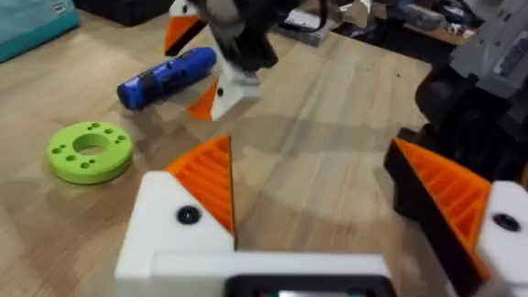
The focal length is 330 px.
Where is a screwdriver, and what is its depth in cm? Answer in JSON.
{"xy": [166, 76], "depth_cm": 48.5}
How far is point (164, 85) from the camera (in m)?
0.48
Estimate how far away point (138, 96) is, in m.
0.45
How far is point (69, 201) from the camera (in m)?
0.33
